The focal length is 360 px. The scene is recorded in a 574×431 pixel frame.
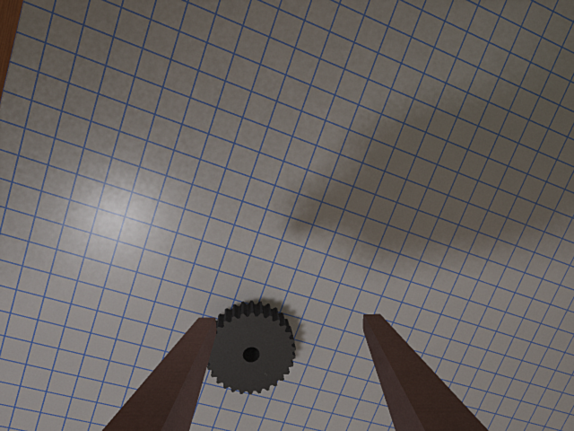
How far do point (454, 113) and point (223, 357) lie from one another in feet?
0.596

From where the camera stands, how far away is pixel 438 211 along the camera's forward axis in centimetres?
20.6

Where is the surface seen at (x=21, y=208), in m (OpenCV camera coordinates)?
(-0.133, -0.003, 0.179)

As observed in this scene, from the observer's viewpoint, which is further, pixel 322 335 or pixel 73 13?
pixel 322 335

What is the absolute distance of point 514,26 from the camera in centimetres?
19.0

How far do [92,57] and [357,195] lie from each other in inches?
5.83

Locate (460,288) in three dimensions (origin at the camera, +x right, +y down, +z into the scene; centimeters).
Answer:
(10.5, 4.4, 21.8)

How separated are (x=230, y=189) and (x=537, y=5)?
0.620 ft

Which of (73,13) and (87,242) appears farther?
(87,242)

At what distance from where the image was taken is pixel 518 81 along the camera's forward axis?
0.644 ft

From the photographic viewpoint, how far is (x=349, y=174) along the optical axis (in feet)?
0.641

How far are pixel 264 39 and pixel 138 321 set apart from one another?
162mm

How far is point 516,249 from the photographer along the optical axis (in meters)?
0.217

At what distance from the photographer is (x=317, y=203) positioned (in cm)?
19.7

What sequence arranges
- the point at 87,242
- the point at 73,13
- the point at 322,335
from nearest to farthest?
the point at 73,13, the point at 87,242, the point at 322,335

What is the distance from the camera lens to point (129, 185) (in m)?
0.183

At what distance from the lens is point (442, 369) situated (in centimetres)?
22.8
